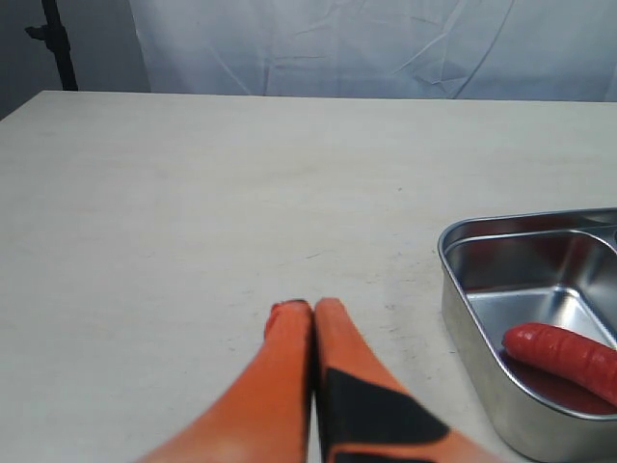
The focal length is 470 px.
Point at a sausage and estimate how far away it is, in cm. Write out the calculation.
Location: (557, 351)
Edge pixels: (558, 374), (577, 333)
Span in pixels = √((577 - 558)² + (374 - 333)²) = 45 px
True span ≈ 2.8 cm
Depth = focal length × true span / span in pixels = 470 × 2.8 / 45 = 29.2 cm
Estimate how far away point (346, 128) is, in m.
0.585
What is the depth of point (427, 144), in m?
0.550
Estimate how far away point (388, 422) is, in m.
0.067
